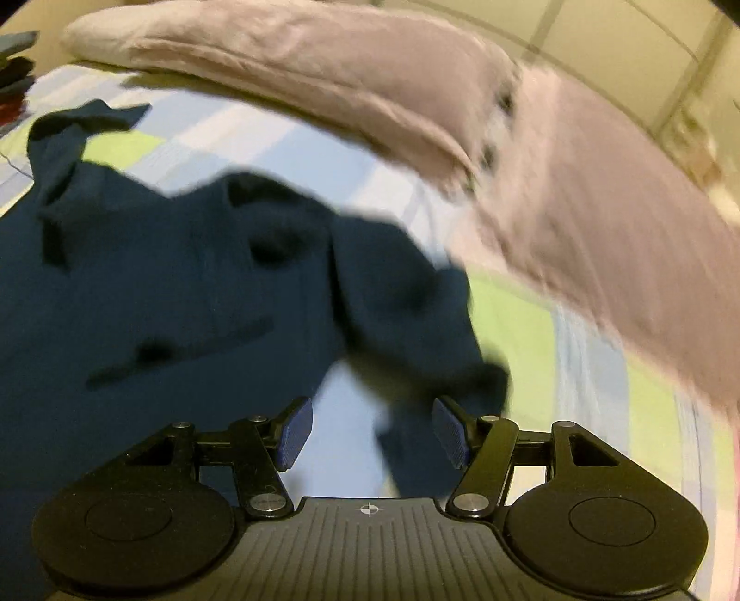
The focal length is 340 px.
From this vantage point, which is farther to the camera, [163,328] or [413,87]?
[413,87]

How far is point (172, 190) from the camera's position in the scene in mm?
345

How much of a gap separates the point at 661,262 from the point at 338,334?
51.7 cm

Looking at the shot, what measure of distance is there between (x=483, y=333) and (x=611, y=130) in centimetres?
47.8

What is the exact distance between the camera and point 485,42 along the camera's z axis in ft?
1.651

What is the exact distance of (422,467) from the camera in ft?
0.783

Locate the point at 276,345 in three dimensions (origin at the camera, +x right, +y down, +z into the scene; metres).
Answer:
(-0.071, 0.021, 0.259)

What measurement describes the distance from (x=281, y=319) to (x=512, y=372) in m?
0.233

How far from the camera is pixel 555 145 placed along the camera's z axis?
414 mm

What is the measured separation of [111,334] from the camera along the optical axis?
0.695 ft

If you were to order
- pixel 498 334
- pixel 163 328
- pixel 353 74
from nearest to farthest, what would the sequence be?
pixel 163 328 → pixel 498 334 → pixel 353 74

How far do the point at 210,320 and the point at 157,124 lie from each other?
422 mm

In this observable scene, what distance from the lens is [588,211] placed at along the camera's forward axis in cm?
39.6

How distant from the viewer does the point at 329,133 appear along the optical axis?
0.494m

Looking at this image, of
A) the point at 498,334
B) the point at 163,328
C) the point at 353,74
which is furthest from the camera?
the point at 353,74

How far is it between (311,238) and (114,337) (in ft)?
0.625

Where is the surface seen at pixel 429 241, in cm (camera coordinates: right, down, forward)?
(7.4, -9.5, 40.9)

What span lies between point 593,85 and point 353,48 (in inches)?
64.57

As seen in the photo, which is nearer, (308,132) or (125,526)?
(125,526)

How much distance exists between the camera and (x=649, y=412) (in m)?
0.358

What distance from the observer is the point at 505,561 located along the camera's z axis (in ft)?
0.134

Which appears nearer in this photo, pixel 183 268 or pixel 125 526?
pixel 125 526

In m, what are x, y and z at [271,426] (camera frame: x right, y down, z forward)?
(-0.029, 0.032, 0.096)
